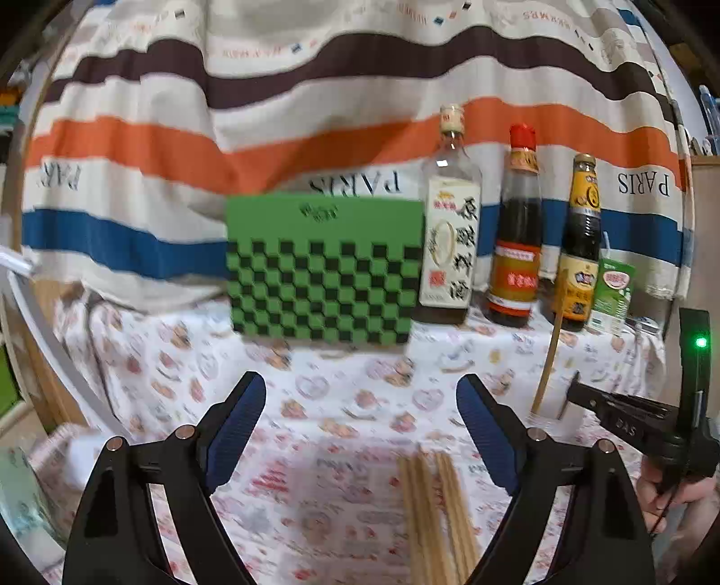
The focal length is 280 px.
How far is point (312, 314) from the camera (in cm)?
24.7
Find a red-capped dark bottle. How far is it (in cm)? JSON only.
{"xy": [518, 243], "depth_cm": 28.0}
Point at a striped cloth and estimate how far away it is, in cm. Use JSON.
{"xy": [180, 148], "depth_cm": 23.1}
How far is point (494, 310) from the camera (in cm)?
31.6
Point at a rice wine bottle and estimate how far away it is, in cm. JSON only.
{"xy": [450, 233], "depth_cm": 27.4}
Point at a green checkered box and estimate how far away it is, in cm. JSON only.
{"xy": [324, 270], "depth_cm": 23.3}
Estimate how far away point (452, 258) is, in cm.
28.1
